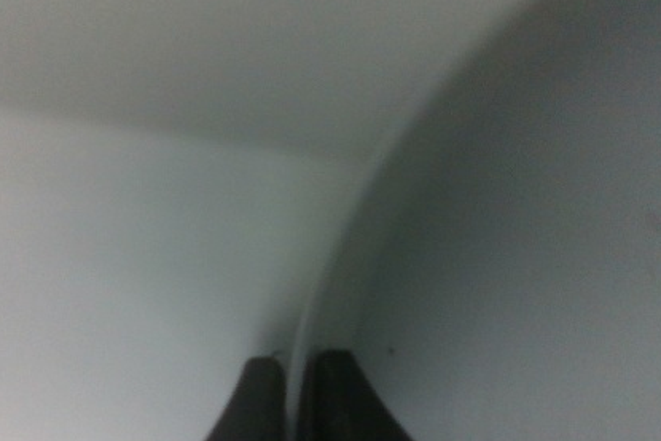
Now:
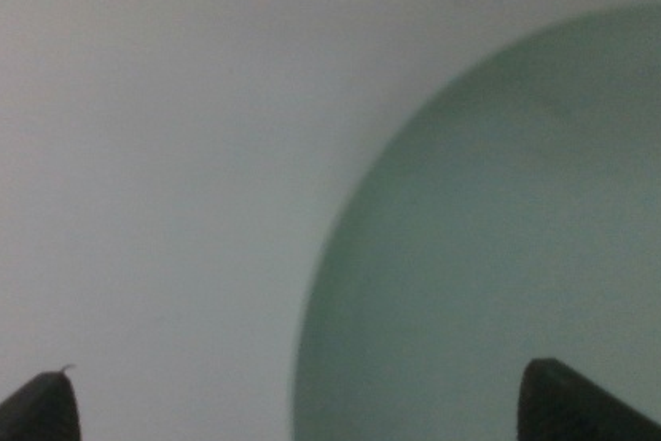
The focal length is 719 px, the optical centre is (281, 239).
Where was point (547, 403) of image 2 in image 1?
on the gripper
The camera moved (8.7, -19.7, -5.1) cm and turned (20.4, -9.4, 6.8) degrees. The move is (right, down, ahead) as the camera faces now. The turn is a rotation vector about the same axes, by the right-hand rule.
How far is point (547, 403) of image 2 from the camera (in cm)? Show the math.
Same point in image 1: it moves with the camera, so can't triangulate
Depth: about 10.5 cm
